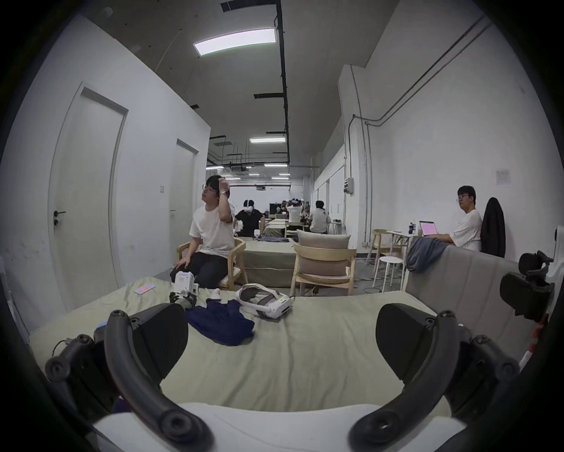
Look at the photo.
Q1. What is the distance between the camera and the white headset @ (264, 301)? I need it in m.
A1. 0.76 m

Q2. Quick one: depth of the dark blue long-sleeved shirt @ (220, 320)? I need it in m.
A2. 0.60 m

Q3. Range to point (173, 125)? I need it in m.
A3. 2.13 m

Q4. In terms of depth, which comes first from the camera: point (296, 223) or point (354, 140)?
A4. Point (354, 140)

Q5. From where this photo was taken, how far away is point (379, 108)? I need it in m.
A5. 2.94 m

